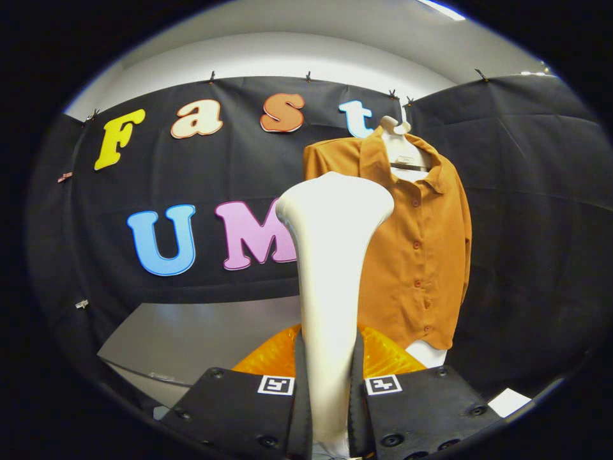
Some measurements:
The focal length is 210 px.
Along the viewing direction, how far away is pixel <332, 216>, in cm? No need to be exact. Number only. 11
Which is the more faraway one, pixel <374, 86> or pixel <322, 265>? pixel <374, 86>
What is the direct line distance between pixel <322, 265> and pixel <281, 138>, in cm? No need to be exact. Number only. 93
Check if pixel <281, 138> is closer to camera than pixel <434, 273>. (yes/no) No
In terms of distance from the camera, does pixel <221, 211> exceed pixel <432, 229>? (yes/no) Yes
